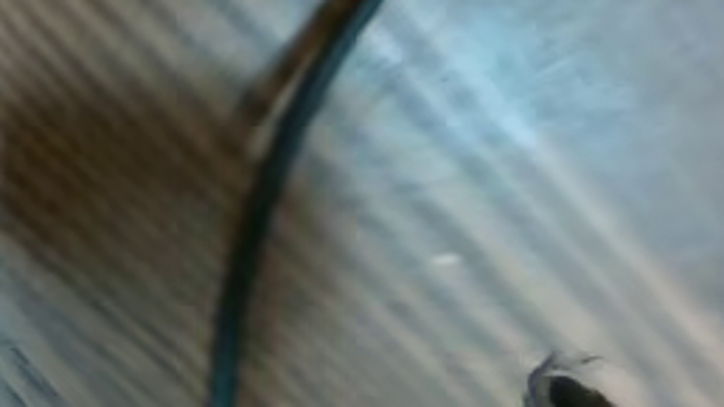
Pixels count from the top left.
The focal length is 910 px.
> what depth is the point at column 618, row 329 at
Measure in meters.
approximately 0.158 m
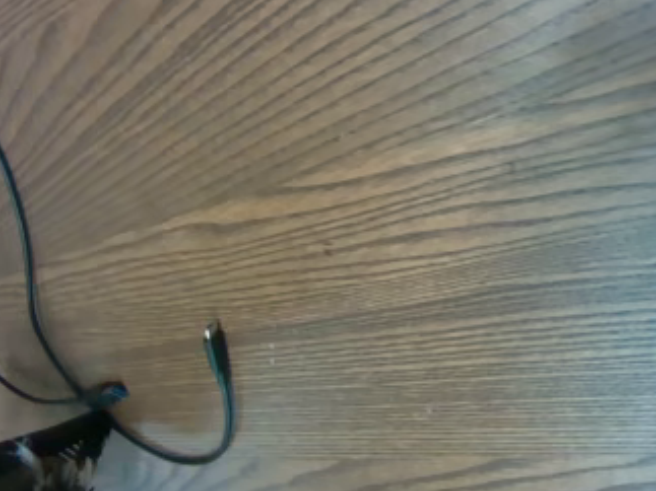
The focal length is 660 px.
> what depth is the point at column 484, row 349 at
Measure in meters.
approximately 0.302 m
